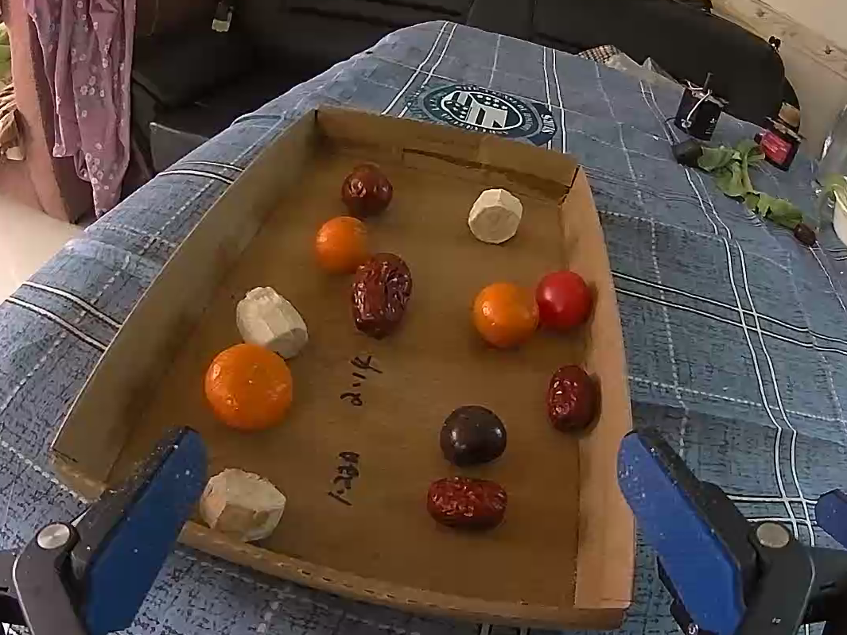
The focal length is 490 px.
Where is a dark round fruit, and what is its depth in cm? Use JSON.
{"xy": [473, 435], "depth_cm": 18.3}
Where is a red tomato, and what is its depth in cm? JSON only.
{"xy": [565, 300], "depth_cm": 24.4}
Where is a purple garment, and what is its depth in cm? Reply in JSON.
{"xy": [87, 24], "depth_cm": 95.5}
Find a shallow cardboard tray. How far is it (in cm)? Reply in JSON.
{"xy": [600, 389], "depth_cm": 20.7}
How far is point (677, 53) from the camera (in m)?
1.14
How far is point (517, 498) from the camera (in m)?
0.18
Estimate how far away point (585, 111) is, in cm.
51.7
